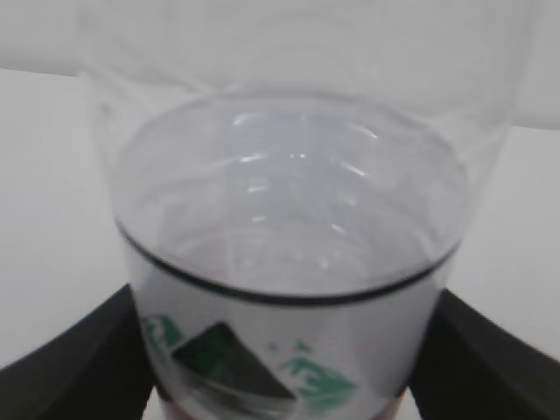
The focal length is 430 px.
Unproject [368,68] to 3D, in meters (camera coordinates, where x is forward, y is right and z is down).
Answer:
(0.357, 0.072, -0.104)

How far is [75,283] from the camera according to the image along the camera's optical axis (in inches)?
8.47

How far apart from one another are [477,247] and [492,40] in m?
0.19

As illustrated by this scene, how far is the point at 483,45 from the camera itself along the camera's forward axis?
0.35m

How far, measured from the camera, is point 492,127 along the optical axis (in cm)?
36.8

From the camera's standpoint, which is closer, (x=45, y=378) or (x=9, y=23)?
(x=45, y=378)

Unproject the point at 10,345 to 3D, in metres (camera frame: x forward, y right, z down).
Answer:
(0.186, -0.117, 0.065)

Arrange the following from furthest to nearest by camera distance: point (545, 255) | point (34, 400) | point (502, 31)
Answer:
point (502, 31), point (545, 255), point (34, 400)

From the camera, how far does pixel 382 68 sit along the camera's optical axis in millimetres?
357

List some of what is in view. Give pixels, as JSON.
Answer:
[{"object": "water", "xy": [289, 220]}]

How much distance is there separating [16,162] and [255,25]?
202mm

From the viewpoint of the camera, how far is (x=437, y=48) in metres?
0.35

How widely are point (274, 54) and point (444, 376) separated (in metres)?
0.31

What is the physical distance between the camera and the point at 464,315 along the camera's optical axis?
0.289 ft

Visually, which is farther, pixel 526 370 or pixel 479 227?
pixel 479 227

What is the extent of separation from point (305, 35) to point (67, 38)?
23.9cm

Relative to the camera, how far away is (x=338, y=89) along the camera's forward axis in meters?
0.37

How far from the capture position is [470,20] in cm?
33.9
